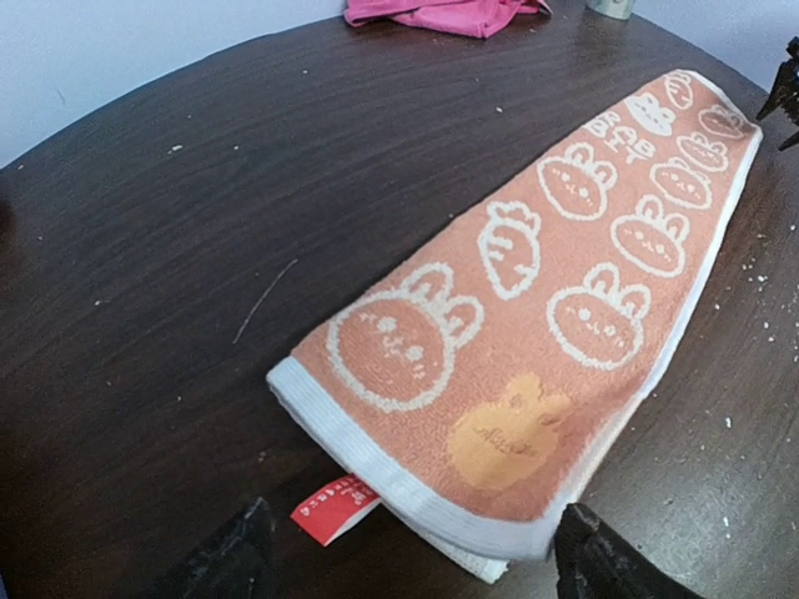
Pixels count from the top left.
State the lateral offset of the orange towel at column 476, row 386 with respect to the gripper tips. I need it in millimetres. Estimate: 25mm to the right.
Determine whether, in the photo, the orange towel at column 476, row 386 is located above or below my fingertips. The orange towel at column 476, row 386 appears above the fingertips in the photo.
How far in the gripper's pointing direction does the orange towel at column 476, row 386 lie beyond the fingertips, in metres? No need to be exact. 0.08m along the approach axis.
